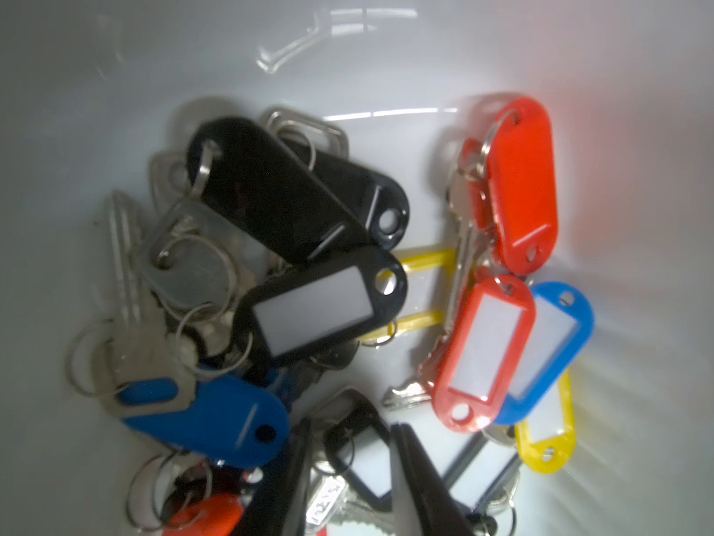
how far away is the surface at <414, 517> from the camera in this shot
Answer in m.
Roughly 0.067 m from the viewpoint.
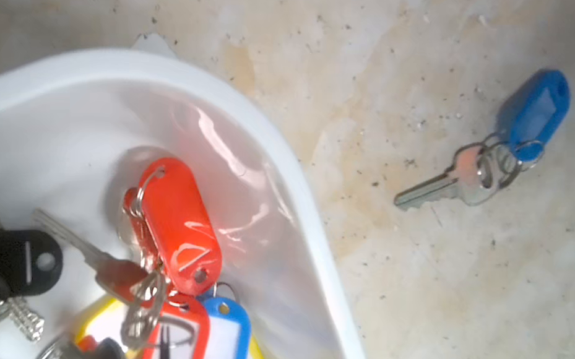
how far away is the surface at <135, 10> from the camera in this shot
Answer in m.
Roughly 0.141 m from the viewpoint.
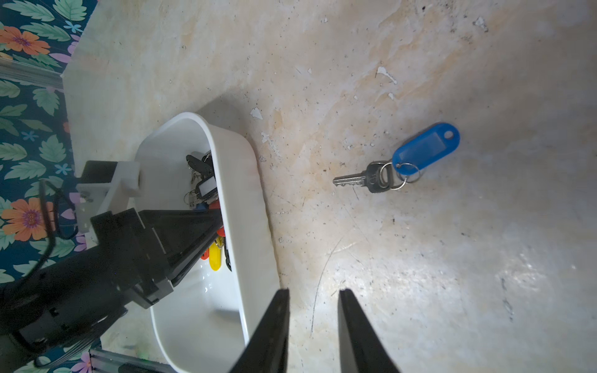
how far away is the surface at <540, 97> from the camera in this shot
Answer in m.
Roughly 0.128 m from the viewpoint.
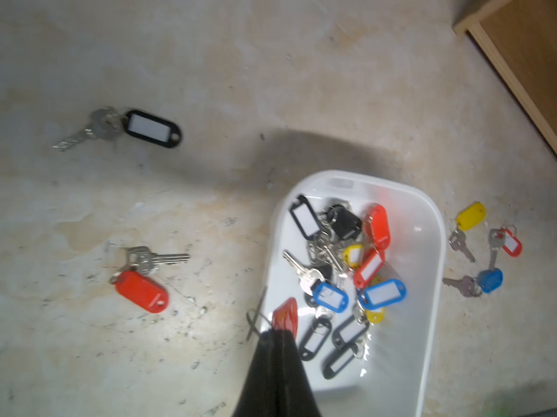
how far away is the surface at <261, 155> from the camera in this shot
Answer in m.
Roughly 0.232 m from the viewpoint.
